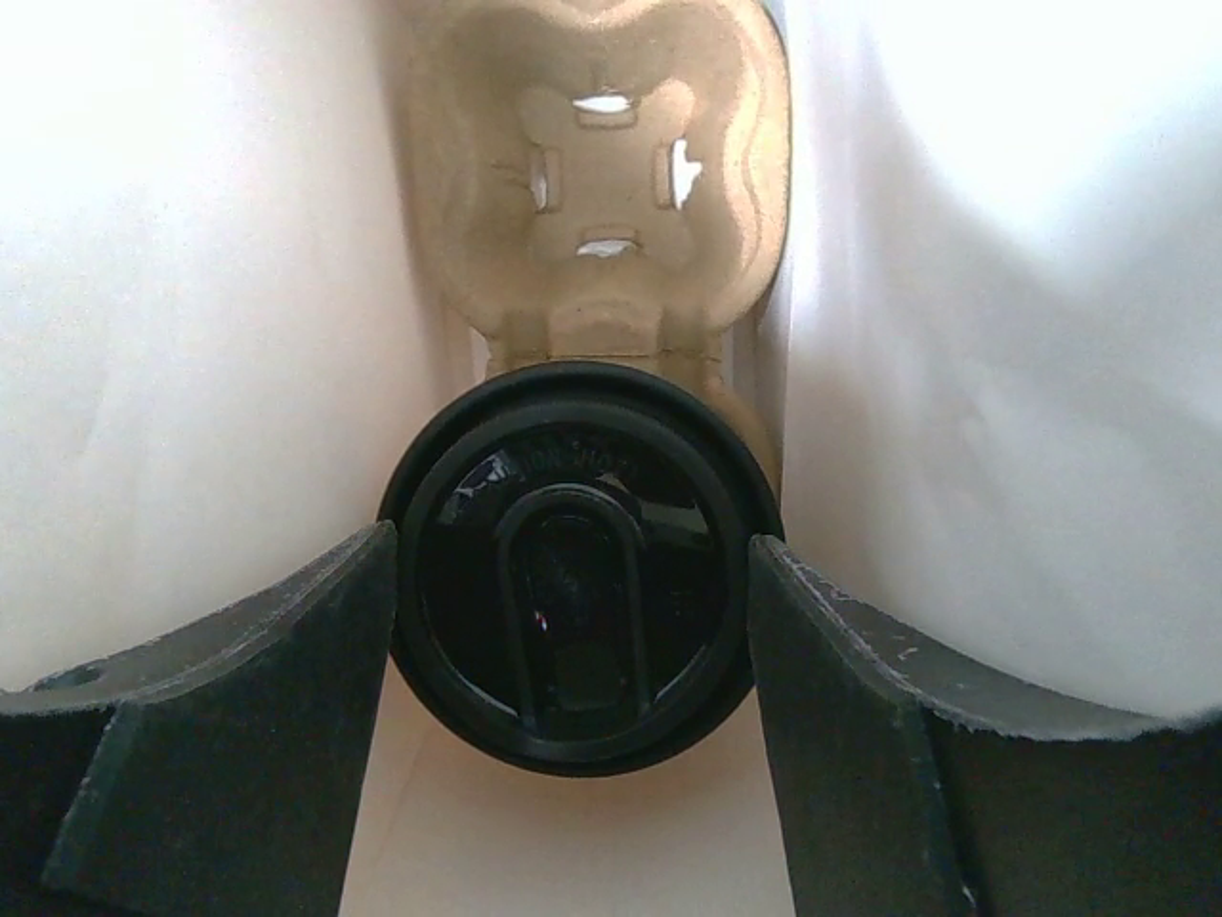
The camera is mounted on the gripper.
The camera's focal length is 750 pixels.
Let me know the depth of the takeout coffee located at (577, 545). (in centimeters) Looks like 15 centimeters.
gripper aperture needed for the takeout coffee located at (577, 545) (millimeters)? Something like 69 millimeters.
